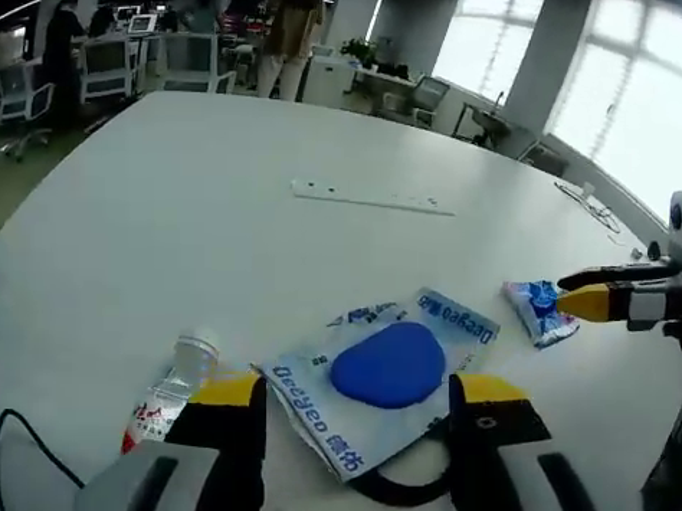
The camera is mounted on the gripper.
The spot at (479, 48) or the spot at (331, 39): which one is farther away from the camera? The spot at (331, 39).
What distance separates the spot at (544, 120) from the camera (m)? 2.14 meters.
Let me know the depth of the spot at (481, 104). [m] 2.96 meters.
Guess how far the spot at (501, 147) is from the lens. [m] 1.53 meters.
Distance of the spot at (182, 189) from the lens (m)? 0.38 meters.
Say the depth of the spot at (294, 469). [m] 0.17 meters.
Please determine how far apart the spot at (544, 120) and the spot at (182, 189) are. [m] 2.98 meters.
